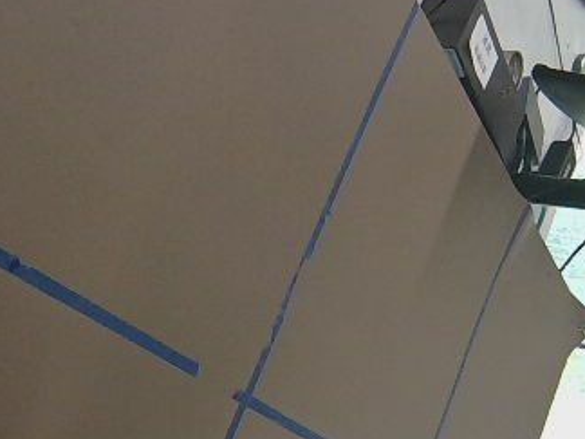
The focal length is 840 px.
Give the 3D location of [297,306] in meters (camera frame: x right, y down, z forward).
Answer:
(0.004, 0.074, 0.718)

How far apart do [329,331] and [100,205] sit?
0.314 meters

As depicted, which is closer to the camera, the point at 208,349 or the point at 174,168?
the point at 174,168

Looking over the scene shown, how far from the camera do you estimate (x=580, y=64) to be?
4.798 ft

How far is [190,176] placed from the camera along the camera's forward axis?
0.584 meters

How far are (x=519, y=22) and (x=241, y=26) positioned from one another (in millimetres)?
746

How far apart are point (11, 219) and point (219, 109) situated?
0.185m

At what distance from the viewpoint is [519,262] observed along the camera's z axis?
1138mm

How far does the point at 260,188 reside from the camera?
2.138 feet

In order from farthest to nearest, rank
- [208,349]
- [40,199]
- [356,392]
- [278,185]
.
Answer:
[356,392], [278,185], [208,349], [40,199]

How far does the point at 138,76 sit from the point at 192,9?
0.213 feet

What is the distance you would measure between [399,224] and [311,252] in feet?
0.505

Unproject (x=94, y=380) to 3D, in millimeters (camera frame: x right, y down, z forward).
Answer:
(-129, 105, 539)

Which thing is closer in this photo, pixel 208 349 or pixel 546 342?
pixel 208 349

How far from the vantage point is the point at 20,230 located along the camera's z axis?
475 mm

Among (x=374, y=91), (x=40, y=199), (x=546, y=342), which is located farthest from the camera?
(x=546, y=342)

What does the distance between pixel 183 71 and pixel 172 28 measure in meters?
0.030

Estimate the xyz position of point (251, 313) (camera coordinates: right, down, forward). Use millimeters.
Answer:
(-33, 75, 669)

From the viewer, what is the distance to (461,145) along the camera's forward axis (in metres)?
0.930

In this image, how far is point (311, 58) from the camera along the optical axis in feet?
2.224

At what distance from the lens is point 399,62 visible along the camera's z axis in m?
0.792

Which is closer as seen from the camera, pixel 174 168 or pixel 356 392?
pixel 174 168

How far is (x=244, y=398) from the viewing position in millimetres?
677
